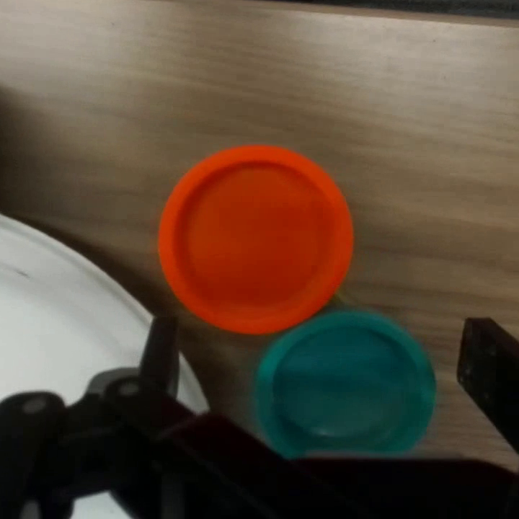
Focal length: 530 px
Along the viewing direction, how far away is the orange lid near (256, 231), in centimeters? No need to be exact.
14 centimeters or so.
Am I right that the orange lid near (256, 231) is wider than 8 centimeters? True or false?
false
